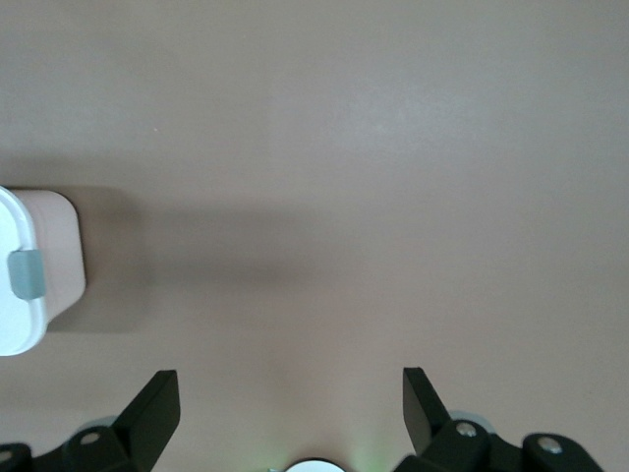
<question>The surface at [555, 286] — depth?</question>
<answer>615 mm from the camera.</answer>
<question>quick q: the box at [39, 266] under 1000 mm from the cam? Answer yes or no.</question>
<answer>yes</answer>
<question>Need depth of the surface at [571, 84] from the camera.</question>
<answer>Somewhere near 551 mm.</answer>
<question>Tell which is farther away: the surface at [43, 377] or the surface at [254, 185].</question>
<answer>The surface at [43, 377] is deeper.</answer>
